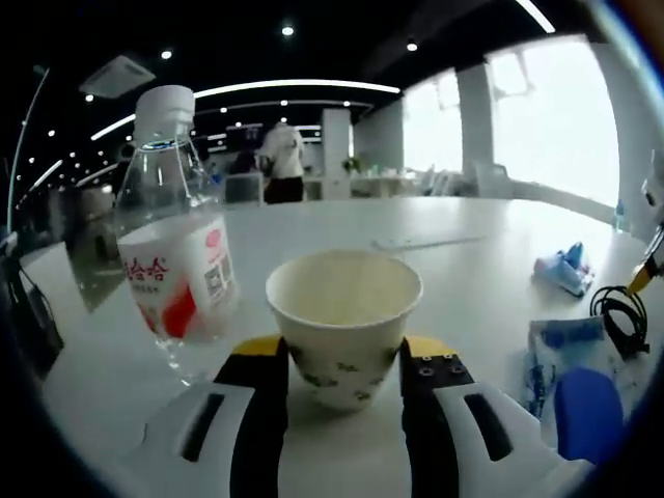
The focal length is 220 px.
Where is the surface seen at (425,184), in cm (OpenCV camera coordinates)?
(107.8, -74.1, 258.5)

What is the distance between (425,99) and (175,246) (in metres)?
4.369

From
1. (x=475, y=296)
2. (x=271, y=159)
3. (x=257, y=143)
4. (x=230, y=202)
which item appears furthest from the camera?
(x=257, y=143)

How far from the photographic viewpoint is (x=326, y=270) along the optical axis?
0.409ft

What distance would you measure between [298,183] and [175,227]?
256.0 centimetres

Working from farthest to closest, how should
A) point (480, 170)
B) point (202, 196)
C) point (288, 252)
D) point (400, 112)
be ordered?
point (400, 112), point (480, 170), point (288, 252), point (202, 196)

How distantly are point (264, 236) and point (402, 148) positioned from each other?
4.554 meters

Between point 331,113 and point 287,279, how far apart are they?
5.958 m

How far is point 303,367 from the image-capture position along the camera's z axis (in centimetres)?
8.8

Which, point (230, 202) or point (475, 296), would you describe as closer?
point (475, 296)

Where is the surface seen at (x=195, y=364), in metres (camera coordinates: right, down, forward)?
(-0.113, 0.095, 0.124)

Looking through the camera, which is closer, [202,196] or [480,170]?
[202,196]

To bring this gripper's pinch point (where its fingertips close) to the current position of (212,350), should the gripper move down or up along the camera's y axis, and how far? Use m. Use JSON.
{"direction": "down", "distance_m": 0.038}

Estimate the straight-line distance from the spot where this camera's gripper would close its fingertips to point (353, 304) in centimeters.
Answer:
1.7

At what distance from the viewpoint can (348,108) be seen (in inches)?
200.10

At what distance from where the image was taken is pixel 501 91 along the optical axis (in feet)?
5.444

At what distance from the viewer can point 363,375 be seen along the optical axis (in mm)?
83

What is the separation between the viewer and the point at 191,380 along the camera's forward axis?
0.108 metres

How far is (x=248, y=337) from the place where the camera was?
16.3cm

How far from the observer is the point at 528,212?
0.754 meters

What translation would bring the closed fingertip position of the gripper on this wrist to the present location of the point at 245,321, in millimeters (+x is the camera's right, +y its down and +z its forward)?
(-87, 23, 60)

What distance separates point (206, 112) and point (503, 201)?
5.611 m

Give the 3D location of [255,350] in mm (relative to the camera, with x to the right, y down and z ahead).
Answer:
(-39, 49, 87)

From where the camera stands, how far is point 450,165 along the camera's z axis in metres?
3.006

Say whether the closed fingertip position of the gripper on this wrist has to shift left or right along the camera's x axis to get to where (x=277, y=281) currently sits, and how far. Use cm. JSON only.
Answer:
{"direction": "left", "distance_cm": 2.8}

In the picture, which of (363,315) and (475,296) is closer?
(363,315)

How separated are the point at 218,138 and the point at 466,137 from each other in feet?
18.126
